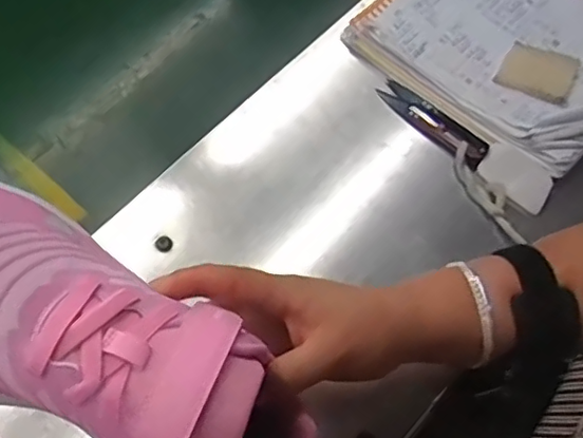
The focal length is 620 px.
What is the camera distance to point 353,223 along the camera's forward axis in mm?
469

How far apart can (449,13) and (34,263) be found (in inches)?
16.96

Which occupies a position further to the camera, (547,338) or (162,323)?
(547,338)

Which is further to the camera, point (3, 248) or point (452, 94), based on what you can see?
point (452, 94)

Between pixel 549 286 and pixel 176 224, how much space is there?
0.853ft

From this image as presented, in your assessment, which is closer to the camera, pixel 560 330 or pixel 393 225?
pixel 560 330

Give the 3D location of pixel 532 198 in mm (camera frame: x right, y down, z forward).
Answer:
(175, -14, 468)

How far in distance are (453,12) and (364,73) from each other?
98mm

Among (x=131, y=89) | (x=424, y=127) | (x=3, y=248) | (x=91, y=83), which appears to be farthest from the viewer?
(x=91, y=83)

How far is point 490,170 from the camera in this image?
47.8 centimetres

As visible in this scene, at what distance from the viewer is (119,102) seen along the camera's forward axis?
0.558 m

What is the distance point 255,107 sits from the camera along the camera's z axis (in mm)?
518

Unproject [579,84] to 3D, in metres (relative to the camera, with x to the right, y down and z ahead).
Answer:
(0.226, -0.106, 0.511)

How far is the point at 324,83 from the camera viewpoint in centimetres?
52.9

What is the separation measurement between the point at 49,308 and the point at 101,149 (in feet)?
1.091

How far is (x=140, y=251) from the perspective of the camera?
0.465 meters

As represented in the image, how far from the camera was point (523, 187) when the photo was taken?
0.471 m

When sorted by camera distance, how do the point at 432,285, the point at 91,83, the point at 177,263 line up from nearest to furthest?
the point at 432,285
the point at 177,263
the point at 91,83

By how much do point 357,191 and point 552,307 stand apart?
170 mm

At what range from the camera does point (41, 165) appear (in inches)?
20.95

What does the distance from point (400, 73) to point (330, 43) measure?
72mm

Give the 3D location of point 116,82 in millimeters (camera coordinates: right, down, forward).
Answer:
(-163, -126, 572)

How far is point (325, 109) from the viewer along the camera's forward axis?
0.518 m
